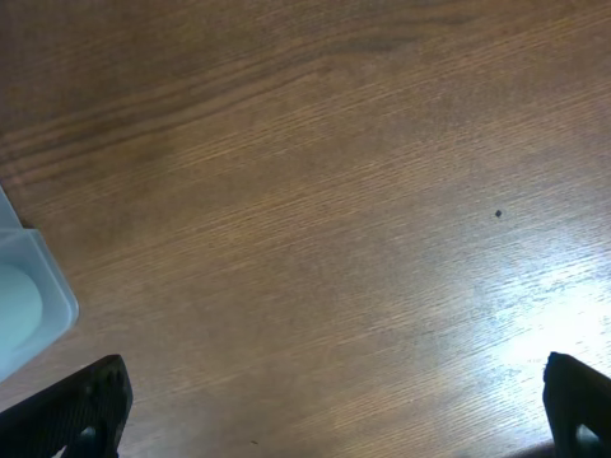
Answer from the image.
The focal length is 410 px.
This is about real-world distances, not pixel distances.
dist point (51, 289) to point (136, 180): 0.098 m
distance from camera to point (136, 180): 0.287 m
lens-to-point (32, 153) distance: 0.288 m
estimated depth of point (285, 382): 0.298 m
depth to point (107, 143): 0.286 m
depth of point (120, 302): 0.296 m
camera depth of point (51, 289): 0.296 m
depth at point (122, 353): 0.300 m
